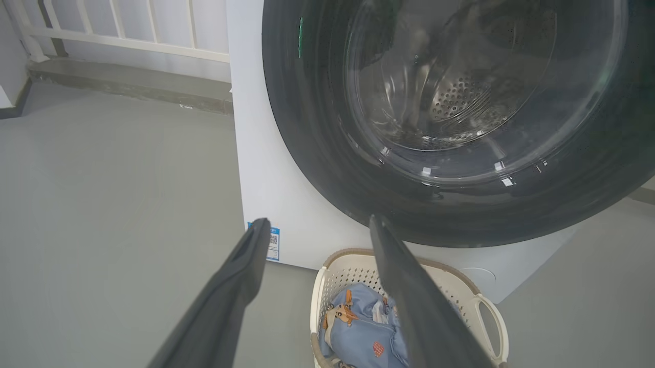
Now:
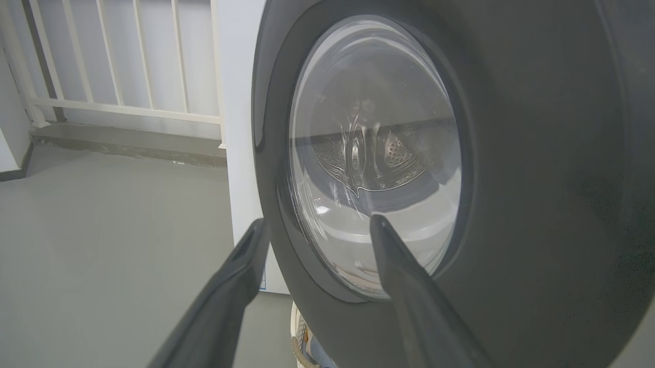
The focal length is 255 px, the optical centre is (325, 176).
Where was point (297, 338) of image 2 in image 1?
[317, 333]
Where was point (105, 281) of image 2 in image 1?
[101, 236]
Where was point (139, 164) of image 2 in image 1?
[145, 106]
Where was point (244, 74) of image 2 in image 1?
out of view
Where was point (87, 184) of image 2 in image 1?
[89, 126]
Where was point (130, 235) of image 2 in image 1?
[132, 185]
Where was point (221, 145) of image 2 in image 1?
[231, 89]
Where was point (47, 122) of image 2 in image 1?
[46, 57]
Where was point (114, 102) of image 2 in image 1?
[115, 33]
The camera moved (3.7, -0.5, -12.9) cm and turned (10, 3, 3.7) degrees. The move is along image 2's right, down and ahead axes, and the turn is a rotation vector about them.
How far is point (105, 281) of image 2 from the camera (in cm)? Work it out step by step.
Same point in image 1: (101, 236)
Lens distortion: too large to triangulate
Depth by eye ≈ 65.0 cm
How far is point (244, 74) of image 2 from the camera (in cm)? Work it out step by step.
Same point in image 1: out of view, so can't triangulate
Depth by eye ≈ 41.2 cm
